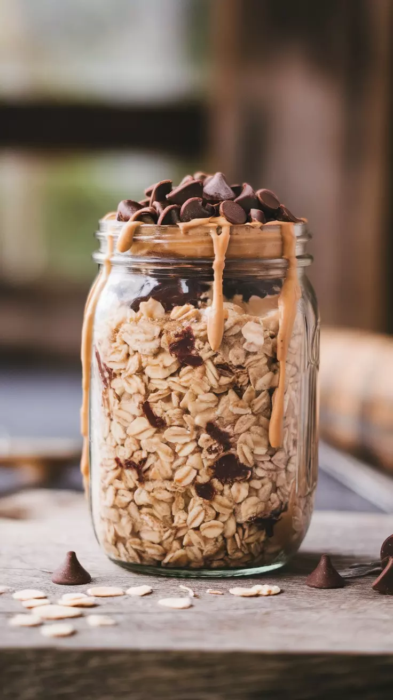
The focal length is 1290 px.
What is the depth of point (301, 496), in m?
0.473
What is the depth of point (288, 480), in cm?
46.3
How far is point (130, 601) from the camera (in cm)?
43.4
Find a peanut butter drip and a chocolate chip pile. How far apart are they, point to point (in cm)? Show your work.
Peanut butter drip: at (87, 351), depth ≈ 47.7 cm
Chocolate chip pile: at (205, 203), depth ≈ 45.3 cm
Gap across the image ≈ 6.8 cm
Depth gap = 47.7 − 45.3 = 2.4 cm
Total distance = √(gap across the image² + depth gap²) = √(6.8² + 2.4²) = 7.2 cm
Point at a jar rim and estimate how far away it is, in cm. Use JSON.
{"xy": [201, 242], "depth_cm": 44.3}
